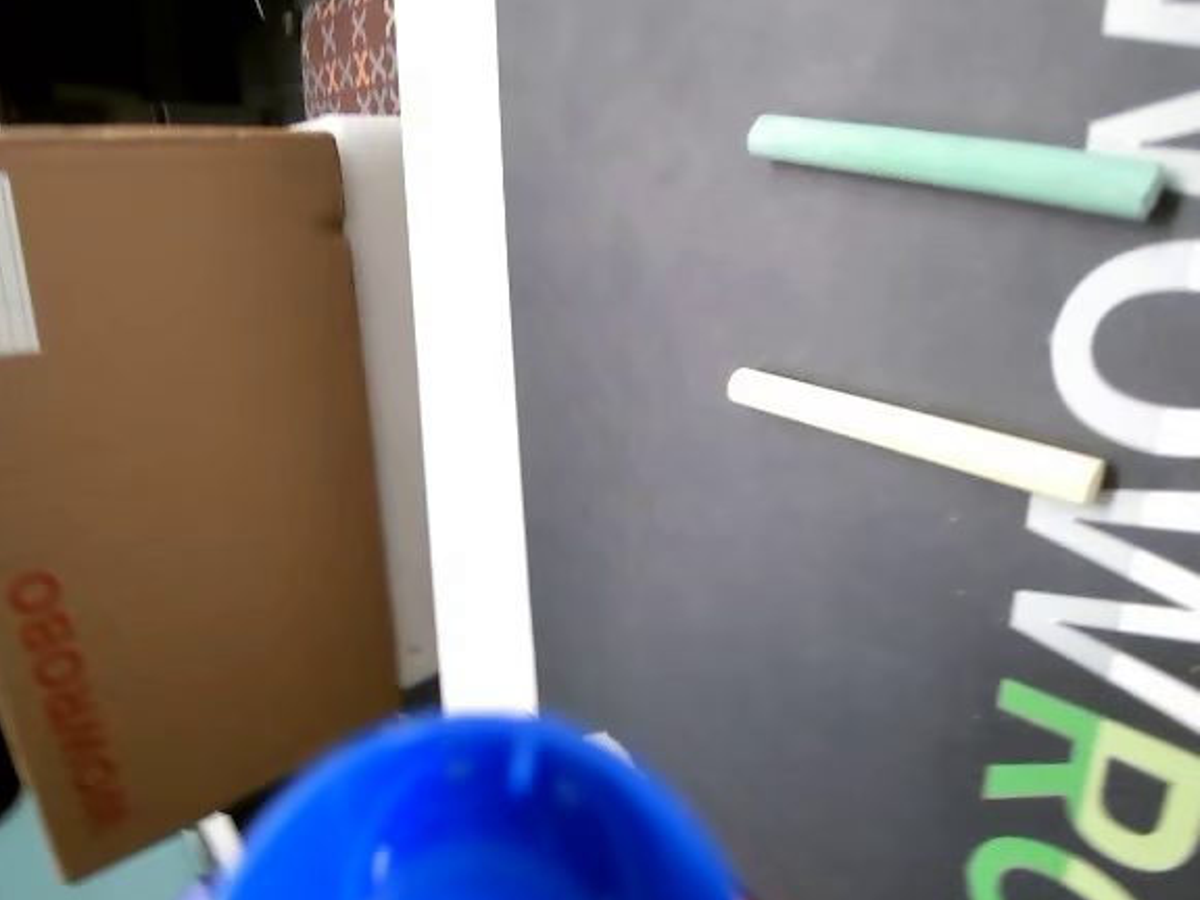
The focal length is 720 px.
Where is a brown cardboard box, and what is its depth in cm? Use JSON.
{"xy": [111, 314], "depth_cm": 35.7}
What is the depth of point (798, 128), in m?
0.164
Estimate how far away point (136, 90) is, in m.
1.673
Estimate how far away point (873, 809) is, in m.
0.200
